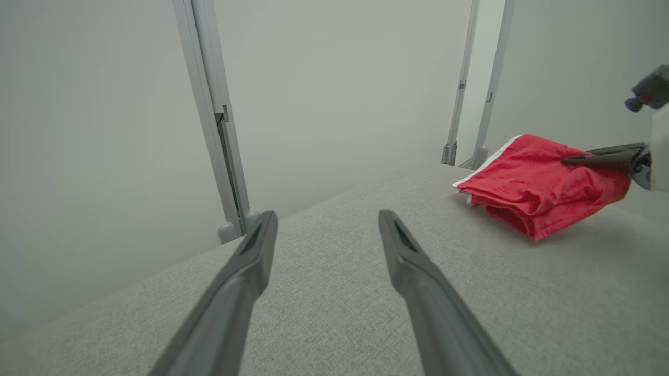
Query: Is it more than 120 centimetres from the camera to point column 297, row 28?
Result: no
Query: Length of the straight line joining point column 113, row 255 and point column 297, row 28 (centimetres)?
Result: 60.9 centimetres
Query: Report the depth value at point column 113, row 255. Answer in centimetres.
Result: 47.7 centimetres
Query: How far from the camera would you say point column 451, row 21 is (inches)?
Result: 35.6 inches
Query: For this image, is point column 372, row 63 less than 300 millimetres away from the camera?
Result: no
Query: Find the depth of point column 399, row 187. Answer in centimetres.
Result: 48.2 centimetres
